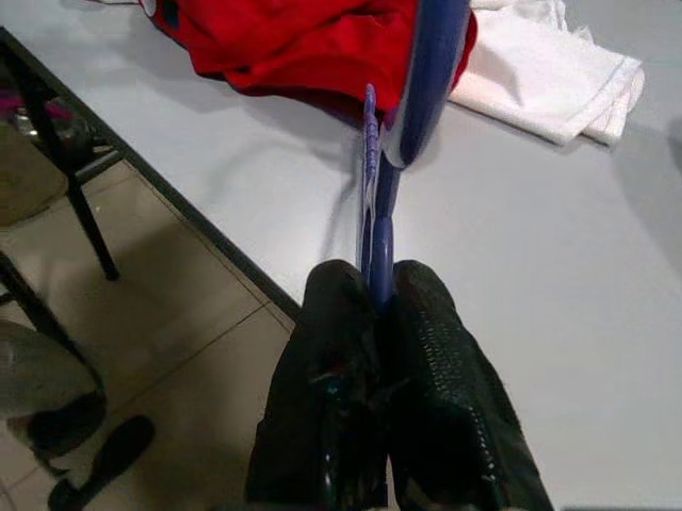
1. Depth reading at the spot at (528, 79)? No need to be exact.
308 millimetres
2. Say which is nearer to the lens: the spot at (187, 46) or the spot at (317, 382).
the spot at (317, 382)
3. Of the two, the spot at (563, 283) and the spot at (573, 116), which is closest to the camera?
the spot at (563, 283)
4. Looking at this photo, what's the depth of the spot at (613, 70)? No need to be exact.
329 millimetres
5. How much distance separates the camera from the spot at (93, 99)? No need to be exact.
237 millimetres
